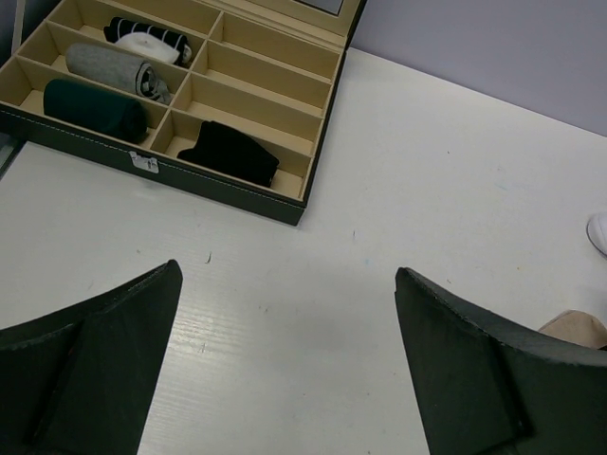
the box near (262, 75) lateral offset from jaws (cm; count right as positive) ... -5
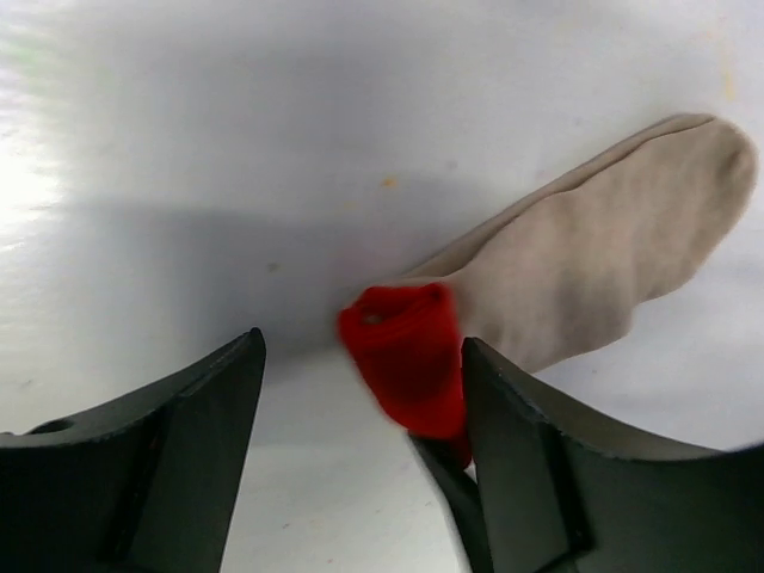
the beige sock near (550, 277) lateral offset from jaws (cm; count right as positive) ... 7
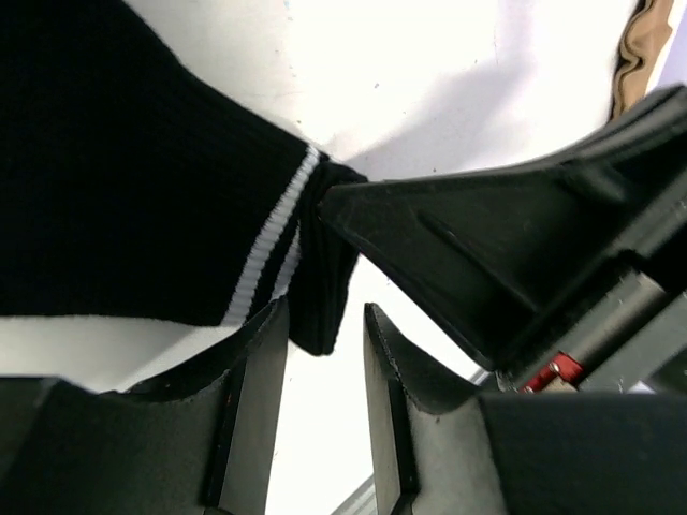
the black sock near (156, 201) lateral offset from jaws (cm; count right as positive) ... -5
